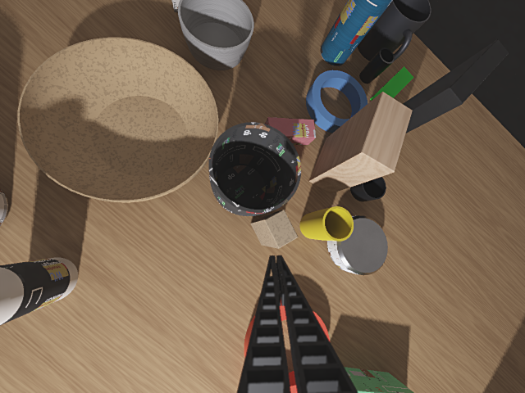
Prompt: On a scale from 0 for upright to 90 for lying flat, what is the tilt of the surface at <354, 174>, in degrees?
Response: 0

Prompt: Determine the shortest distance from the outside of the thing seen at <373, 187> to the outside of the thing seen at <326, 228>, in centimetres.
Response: 7.1

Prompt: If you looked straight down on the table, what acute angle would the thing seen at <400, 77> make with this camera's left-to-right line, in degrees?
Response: 44

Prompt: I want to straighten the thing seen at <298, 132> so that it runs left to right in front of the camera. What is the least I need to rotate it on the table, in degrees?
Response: 5

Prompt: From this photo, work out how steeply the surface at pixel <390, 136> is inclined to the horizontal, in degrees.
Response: 0

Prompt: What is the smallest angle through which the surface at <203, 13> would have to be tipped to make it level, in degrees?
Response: 78

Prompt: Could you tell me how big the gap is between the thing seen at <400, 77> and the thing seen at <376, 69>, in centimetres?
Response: 2.2

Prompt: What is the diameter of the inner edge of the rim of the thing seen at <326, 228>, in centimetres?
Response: 3.7

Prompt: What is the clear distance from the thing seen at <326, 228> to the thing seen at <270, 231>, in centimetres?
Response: 3.8

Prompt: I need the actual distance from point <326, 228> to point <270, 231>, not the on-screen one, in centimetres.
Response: 12.7

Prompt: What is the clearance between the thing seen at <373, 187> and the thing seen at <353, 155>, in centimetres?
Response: 2.6

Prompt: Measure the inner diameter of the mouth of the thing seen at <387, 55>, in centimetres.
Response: 2.5

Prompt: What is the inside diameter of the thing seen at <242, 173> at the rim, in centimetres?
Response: 8.6

